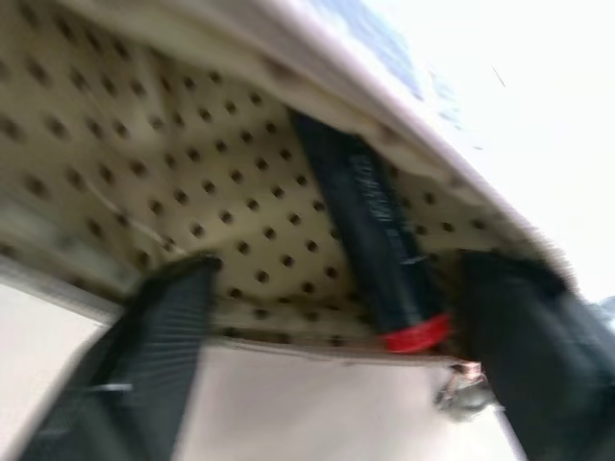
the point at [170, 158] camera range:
11 cm.
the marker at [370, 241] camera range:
9 cm.
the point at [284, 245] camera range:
11 cm.
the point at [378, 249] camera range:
9 cm.
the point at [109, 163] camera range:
10 cm.
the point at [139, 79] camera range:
10 cm.
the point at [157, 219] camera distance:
10 cm.
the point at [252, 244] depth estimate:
11 cm.
